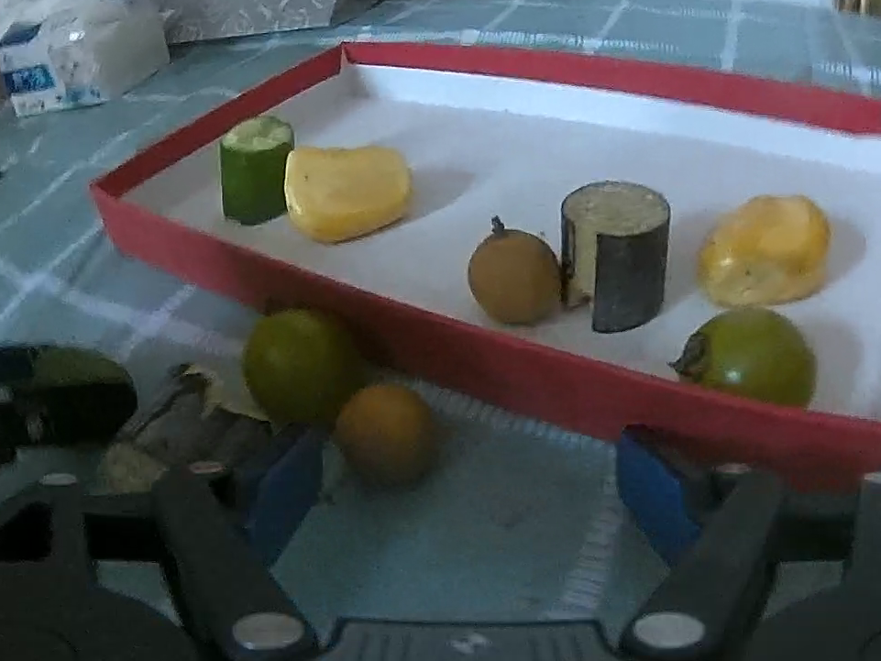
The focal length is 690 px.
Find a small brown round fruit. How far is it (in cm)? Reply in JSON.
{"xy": [512, 269], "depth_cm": 20.9}
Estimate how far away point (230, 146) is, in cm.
27.7
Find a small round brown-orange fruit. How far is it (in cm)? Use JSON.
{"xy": [384, 425], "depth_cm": 16.5}
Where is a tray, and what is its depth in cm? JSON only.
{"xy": [496, 132], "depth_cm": 33.6}
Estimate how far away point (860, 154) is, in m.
0.266
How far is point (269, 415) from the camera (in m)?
0.181
